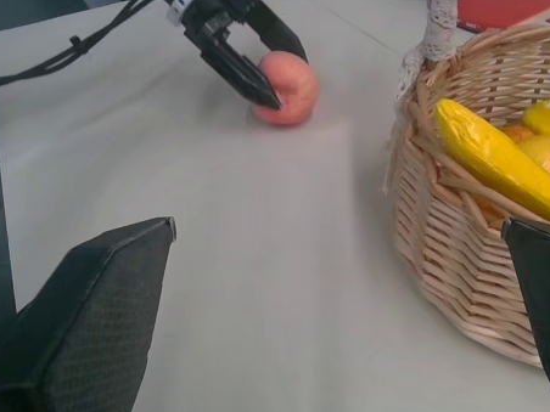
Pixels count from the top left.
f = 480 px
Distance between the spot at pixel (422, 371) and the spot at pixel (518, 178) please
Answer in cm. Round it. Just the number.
10
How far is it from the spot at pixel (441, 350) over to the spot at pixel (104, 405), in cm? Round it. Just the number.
20
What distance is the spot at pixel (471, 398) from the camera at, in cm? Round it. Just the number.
22
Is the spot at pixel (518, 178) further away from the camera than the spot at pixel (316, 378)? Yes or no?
no
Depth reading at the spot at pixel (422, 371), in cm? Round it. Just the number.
23
